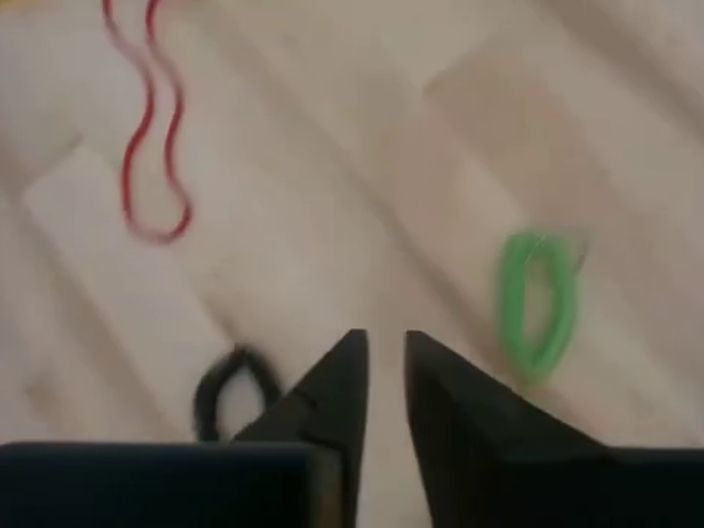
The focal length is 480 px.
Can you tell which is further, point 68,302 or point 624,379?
point 68,302

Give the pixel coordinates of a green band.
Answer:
[539, 299]

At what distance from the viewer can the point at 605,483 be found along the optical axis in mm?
39

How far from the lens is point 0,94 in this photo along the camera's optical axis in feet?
0.772

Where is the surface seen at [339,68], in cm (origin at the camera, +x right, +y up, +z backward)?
(-0.6, 9.2, -22.4)

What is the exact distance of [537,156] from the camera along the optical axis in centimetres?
21.2

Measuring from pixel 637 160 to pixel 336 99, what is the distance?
5.40 inches

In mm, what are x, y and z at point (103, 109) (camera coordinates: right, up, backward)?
(-122, 76, -230)

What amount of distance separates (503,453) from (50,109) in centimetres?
26.2

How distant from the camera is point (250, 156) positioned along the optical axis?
222 mm

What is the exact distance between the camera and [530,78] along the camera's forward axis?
0.711 ft

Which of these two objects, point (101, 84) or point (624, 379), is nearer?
point (624, 379)

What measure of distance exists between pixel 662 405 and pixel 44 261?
0.283 meters

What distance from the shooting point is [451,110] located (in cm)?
21.8

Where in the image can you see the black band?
[236, 385]

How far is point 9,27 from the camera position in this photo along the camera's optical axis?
239 mm

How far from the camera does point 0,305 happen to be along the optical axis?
22.3 cm

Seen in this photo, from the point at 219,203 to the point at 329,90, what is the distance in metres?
0.074
